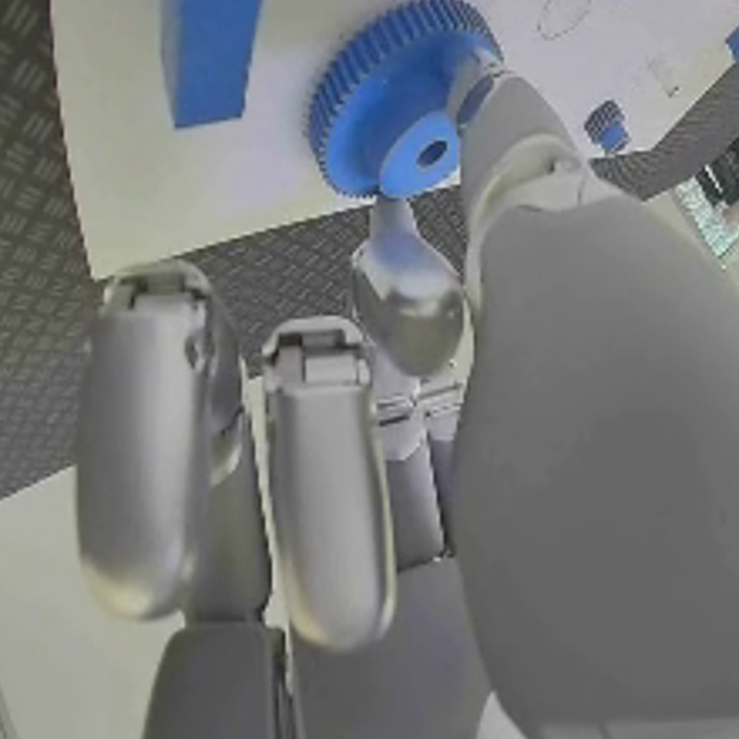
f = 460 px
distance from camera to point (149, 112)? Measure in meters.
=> 0.097m
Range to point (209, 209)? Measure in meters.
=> 0.139m
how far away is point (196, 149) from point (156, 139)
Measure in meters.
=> 0.012m
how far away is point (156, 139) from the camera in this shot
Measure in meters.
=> 0.105m
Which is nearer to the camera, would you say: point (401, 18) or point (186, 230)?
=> Point (401, 18)
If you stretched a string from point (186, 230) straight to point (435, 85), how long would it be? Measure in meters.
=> 0.085m
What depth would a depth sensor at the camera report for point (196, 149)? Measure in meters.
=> 0.114m
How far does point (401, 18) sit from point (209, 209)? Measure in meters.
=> 0.074m
